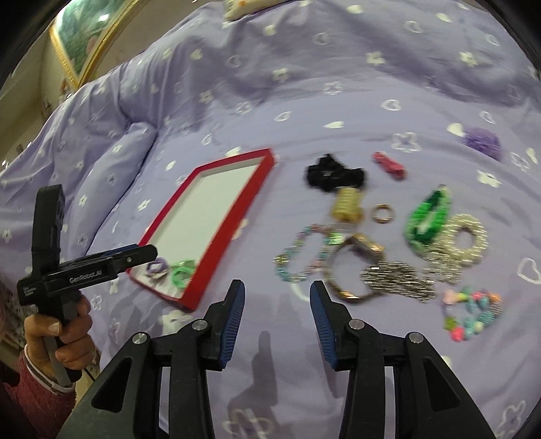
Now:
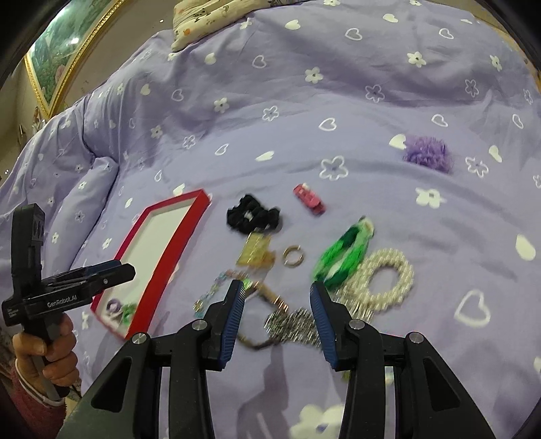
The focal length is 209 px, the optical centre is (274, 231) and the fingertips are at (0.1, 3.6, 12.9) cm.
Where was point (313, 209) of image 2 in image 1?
[395, 174]
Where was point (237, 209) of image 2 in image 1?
[317, 167]
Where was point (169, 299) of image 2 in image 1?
[238, 254]
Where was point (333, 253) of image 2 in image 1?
[421, 213]
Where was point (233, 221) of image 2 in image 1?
[315, 178]
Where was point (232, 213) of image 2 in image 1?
[312, 170]
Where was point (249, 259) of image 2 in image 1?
[345, 210]
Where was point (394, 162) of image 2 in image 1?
[458, 145]
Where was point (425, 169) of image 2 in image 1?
[484, 155]
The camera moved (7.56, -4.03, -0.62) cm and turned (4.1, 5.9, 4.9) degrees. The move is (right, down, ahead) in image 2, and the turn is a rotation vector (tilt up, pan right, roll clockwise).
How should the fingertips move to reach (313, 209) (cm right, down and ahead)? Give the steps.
Match in image 1: (395, 174)
Lens distortion: too large to triangulate
Estimated depth ≈ 24.8 cm
Right of the camera = (x - centre x) * depth / focal length = (313 - 274) * 24.8 / 209 = 4.6 cm
Down from the camera = (y - centre y) * depth / focal length = (209 - 231) * 24.8 / 209 = -2.6 cm
Offset = (right, down, depth) - fingertips = (4.6, -2.6, 24.8) - (0.1, 3.6, 12.9) = (4.5, -6.2, 11.9) cm
Between the fingers? no
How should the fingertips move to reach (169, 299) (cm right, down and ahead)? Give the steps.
Match in image 1: (238, 254)
Lens distortion: too large to triangulate
Estimated depth ≈ 24.6 cm
Right of the camera ≈ -14.3 cm
Down from the camera ≈ 9.2 cm
Offset = (right, down, depth) - fingertips = (-14.3, 9.2, 24.6) - (0.1, 3.6, 12.9) = (-14.4, 5.6, 11.7) cm
Between the fingers? no
